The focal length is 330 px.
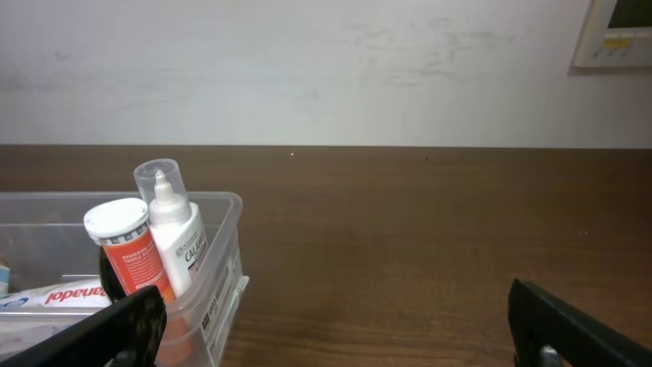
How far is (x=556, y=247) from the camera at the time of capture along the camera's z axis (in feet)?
1.192

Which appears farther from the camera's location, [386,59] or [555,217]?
[386,59]

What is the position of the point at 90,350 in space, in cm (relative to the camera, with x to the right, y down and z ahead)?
(-4.5, 3.2, 6.3)

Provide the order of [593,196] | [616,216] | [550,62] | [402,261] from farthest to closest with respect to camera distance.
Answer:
[550,62], [593,196], [616,216], [402,261]

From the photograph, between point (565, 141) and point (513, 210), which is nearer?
point (513, 210)

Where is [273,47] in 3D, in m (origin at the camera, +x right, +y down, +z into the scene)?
(-0.085, -0.233, 0.569)

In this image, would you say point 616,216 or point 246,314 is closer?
point 246,314

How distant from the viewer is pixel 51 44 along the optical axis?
1.950ft

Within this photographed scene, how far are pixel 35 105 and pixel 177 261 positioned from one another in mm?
674

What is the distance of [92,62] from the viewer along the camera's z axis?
605mm

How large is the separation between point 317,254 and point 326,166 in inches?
8.52

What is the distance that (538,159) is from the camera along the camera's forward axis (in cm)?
55.7

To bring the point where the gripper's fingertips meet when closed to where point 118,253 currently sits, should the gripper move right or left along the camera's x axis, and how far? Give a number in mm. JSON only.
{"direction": "left", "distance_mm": 116}

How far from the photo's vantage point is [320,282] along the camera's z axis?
1.078 ft

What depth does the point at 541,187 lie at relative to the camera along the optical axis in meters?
0.476

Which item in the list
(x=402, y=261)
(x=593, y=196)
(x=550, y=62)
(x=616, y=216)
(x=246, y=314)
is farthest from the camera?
(x=550, y=62)

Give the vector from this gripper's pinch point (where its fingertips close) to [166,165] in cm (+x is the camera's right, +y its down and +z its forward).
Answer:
(-11.0, -4.6, 13.7)

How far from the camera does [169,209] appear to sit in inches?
8.78

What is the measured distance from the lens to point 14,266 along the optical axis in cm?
35.1

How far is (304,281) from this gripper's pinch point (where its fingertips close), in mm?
245

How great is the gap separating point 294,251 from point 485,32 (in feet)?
1.523

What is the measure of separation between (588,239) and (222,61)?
597 mm

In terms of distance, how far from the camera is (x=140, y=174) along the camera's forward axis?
0.222m

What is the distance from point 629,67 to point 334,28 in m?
0.488

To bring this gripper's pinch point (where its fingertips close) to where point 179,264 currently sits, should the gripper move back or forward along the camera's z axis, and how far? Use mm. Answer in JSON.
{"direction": "forward", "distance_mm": 131}

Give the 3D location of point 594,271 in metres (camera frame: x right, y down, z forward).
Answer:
(0.273, 0.090, 0.329)

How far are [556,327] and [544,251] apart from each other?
1.150 ft
